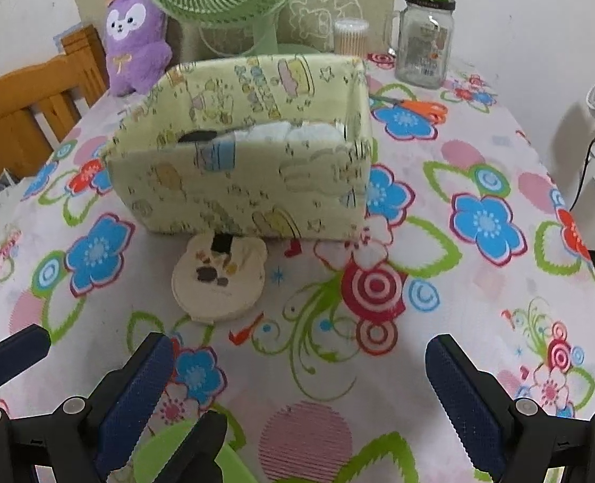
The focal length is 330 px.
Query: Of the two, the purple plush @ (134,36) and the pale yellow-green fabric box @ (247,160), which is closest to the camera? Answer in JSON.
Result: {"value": "pale yellow-green fabric box"}
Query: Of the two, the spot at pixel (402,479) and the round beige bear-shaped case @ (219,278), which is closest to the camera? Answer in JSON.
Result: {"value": "spot at pixel (402,479)"}
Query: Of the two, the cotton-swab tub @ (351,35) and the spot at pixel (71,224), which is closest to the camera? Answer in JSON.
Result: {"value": "spot at pixel (71,224)"}
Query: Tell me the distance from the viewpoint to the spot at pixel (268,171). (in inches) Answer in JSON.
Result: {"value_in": 8.0}
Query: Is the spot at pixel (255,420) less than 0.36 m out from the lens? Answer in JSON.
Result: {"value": true}
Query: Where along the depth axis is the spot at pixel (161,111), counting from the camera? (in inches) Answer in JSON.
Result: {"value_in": 11.0}
